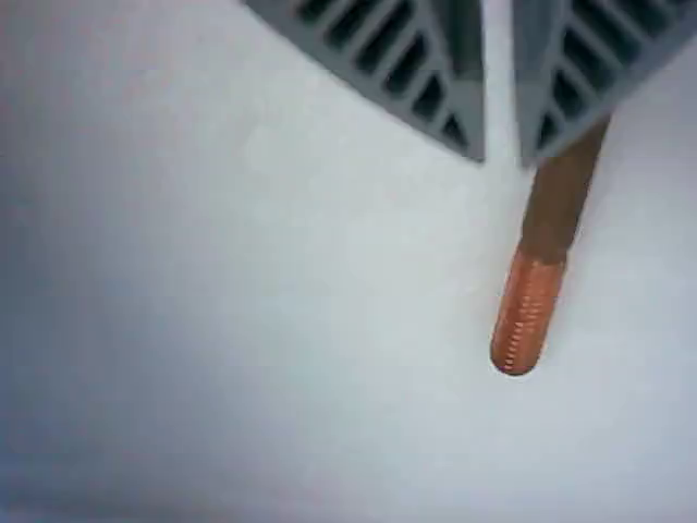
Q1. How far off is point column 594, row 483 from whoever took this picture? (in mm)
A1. 163 mm.

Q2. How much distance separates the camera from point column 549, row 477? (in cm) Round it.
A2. 16 cm.

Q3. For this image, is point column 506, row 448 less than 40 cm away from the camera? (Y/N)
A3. Y.

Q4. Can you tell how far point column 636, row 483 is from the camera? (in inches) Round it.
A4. 6 in.

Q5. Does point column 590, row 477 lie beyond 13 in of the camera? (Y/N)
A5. N.

